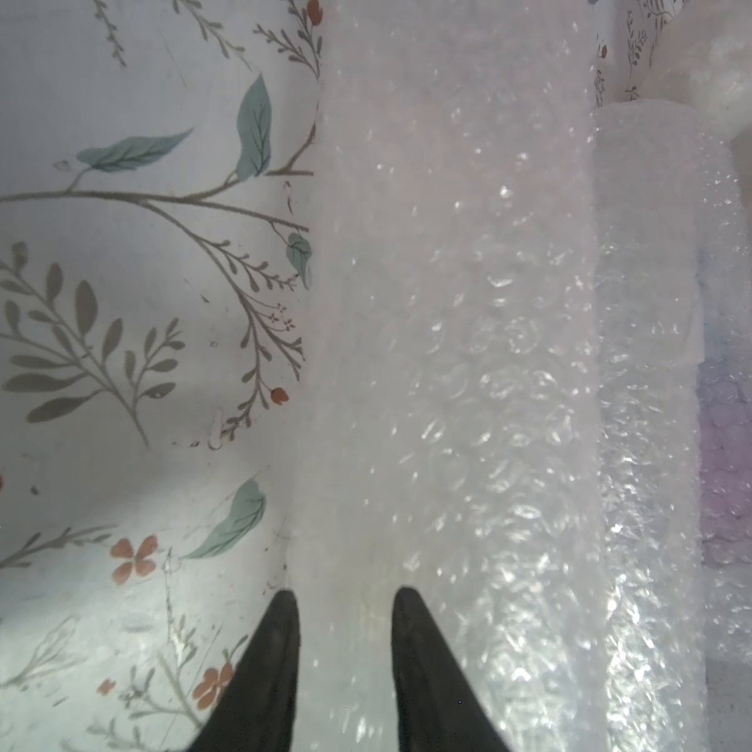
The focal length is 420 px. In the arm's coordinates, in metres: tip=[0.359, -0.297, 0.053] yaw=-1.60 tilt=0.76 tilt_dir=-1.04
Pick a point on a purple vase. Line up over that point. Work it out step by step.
Purple vase: at (736, 455)
Going straight down, the gripper lands at: (259, 534)
Error right in the picture ≈ 0.195 m
Error up in the picture ≈ 0.007 m
Picture right, in the arm's axes = (cos(yaw), sin(yaw)) = (cos(-1.60), sin(-1.60)) = (-0.029, -1.000)
Picture up, in the arm's axes = (-sin(yaw), cos(yaw)) = (1.000, -0.029)
Move = error right × picture right + error up × picture up = 0.195 × (-0.029, -1.000) + 0.007 × (1.000, -0.029) = (0.001, -0.195) m
Goal = tip + move = (0.359, -0.297) + (0.001, -0.195) = (0.360, -0.492) m
Length of the move = √(0.001² + (-0.195)²) = 0.195 m
Already lined up (within 0.02 m)? 0.195 ≥ 0.02, so no
